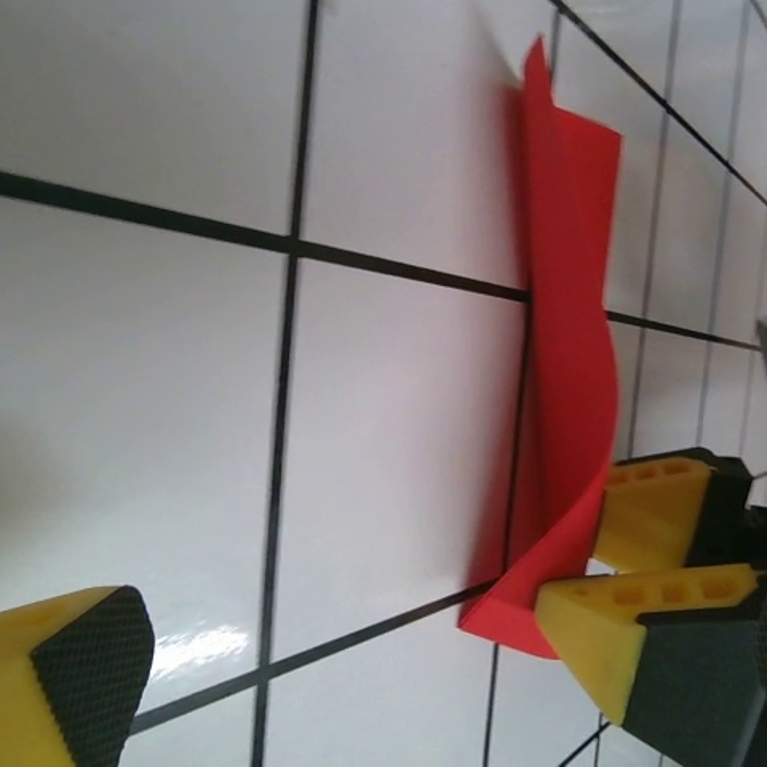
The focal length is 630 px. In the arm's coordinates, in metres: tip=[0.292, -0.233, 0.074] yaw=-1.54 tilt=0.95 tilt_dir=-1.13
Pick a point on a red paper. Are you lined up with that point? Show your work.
Red paper: pixel (572, 464)
Where the gripper would land, going straight down: (210, 522)
Offset right in the picture ≈ 0.122 m
Offset up in the picture ≈ -0.009 m (as if seen from straight overhead; perspective puts the point's pixel above the landing spot)
Picture right, in the arm's axes = (cos(yaw), sin(yaw)) = (cos(-1.54), sin(-1.54)) = (0.031, -1.000)
Picture up, in the arm's axes = (-sin(yaw), cos(yaw)) = (1.000, 0.031)
Move = offset right × picture right + offset up × picture up = 0.122 × (0.031, -1.000) + (-0.009) × (1.000, 0.031) = (-0.005, -0.122) m
Target = tip + move = (0.292, -0.233) + (-0.005, -0.122) = (0.287, -0.355) m
Length of the move = √((-0.005)² + (-0.122)²) = 0.122 m
Lined up (within 0.02 m)? 0.122 ≥ 0.02, so no
